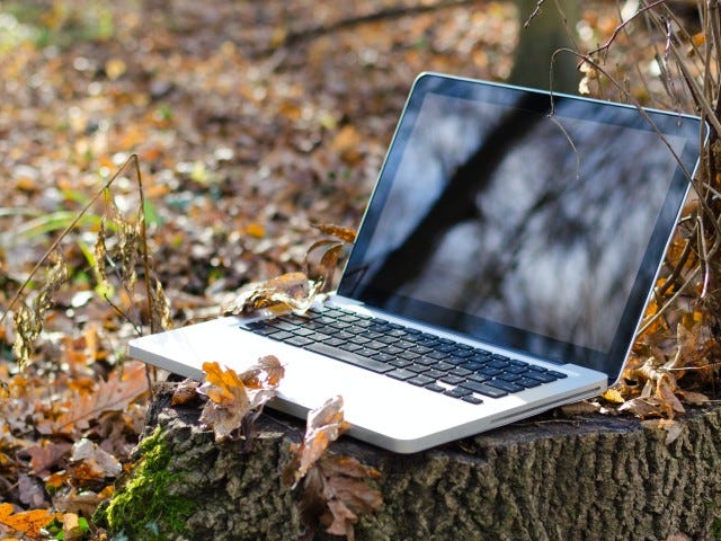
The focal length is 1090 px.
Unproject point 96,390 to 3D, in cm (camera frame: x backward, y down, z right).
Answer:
(-314, 34, -76)

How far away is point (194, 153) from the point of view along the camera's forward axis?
601cm

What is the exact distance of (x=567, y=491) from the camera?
84.6 inches

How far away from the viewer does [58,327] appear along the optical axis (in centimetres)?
396

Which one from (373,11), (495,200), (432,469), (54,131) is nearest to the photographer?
(432,469)

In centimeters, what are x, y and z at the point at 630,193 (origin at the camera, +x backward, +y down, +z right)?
(-220, -16, 55)

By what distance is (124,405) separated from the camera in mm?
3028

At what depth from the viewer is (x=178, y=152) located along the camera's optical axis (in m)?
6.01

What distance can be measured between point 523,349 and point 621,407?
0.24 meters

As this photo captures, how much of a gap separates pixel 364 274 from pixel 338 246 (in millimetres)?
178

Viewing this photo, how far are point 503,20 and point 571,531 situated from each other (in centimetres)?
707

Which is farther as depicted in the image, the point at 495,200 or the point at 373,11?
the point at 373,11

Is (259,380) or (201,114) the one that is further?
(201,114)

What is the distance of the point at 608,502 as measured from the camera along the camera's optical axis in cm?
218

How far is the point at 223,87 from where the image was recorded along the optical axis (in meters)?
7.44

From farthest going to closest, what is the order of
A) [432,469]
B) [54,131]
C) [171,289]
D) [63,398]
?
[54,131] > [171,289] > [63,398] > [432,469]

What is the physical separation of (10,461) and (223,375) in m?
1.16

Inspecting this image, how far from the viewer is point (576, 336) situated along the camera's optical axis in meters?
2.20

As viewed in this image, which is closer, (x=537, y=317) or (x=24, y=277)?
(x=537, y=317)

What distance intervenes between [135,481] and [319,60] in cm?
594

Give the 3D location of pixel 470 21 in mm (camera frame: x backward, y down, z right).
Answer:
(-8877, -2022, 895)

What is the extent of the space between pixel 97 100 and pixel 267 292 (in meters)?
5.11

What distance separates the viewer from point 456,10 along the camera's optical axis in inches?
367
